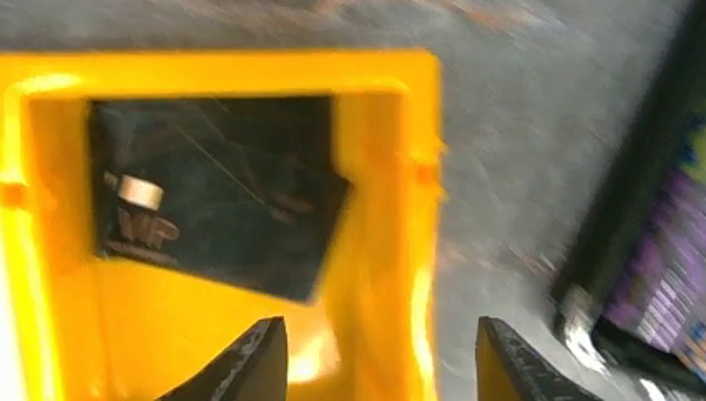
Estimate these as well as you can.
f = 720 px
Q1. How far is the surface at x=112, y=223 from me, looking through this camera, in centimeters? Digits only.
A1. 27

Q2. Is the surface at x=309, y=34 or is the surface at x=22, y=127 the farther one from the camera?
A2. surface at x=309, y=34

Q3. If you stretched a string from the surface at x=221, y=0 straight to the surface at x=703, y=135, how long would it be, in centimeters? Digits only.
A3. 19

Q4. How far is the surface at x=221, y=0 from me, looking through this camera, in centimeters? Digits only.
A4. 27

